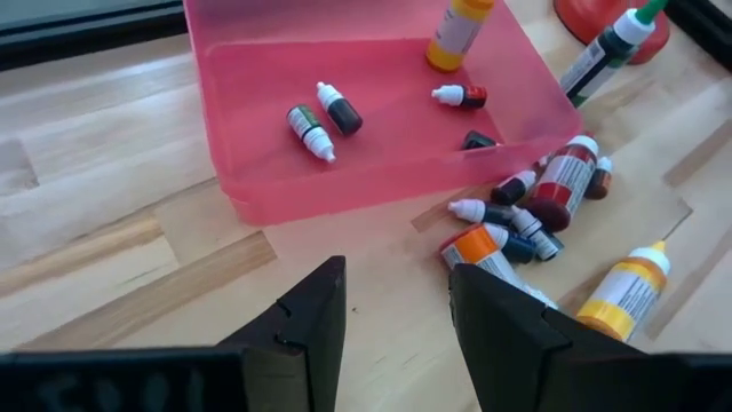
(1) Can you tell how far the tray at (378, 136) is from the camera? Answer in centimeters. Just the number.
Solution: 30.0
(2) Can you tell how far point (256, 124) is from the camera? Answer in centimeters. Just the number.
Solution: 27.9
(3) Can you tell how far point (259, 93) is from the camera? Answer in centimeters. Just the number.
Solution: 29.1
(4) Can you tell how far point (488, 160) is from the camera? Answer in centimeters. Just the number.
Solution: 25.8
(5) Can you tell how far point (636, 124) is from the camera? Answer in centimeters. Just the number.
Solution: 39.2
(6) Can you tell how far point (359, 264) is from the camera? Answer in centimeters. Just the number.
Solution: 24.8
